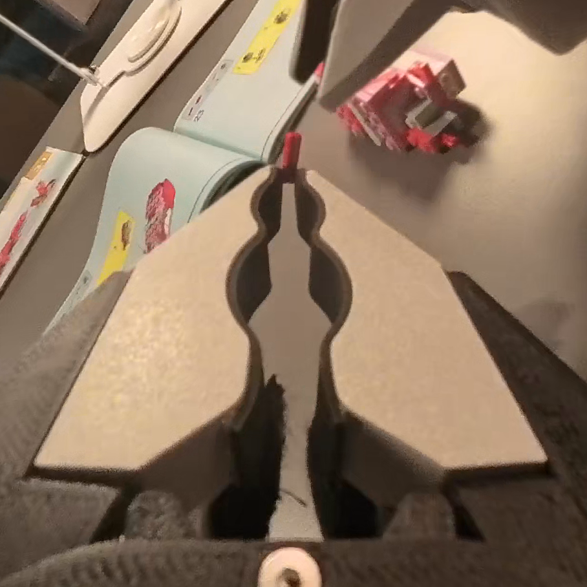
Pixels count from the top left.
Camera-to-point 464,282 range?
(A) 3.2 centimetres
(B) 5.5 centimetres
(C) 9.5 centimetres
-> (C)
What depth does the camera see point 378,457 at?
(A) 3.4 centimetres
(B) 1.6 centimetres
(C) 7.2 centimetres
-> (C)
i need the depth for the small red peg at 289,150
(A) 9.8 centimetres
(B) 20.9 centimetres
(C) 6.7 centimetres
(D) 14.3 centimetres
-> (D)
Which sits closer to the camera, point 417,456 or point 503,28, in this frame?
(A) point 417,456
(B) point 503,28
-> (A)
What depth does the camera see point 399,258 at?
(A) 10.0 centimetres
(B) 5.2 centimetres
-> (A)
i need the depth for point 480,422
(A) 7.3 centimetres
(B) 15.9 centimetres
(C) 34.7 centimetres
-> (A)
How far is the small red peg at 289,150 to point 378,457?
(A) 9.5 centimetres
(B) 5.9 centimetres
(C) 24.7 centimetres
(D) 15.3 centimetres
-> (A)
